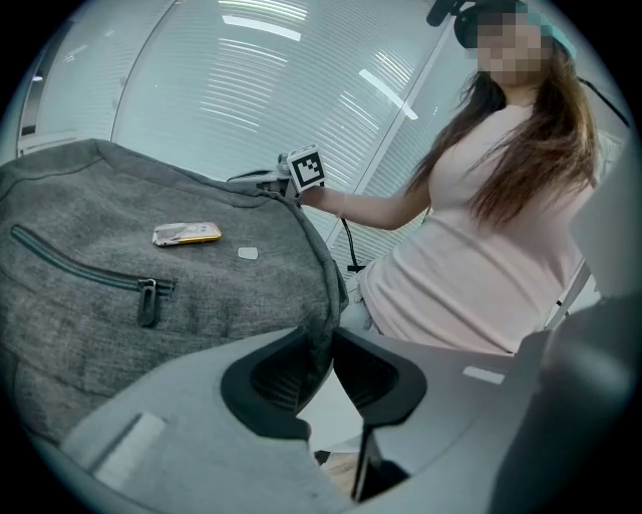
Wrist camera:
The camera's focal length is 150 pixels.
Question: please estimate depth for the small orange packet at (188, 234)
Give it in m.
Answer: roughly 0.121 meters

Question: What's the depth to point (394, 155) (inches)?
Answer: roughly 21.8 inches

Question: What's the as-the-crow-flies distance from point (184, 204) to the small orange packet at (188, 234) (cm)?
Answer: roughly 8.1 centimeters

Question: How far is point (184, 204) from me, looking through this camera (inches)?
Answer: roughly 6.2 inches

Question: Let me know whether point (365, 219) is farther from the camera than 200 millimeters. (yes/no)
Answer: yes

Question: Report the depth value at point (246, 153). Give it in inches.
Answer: roughly 17.5 inches

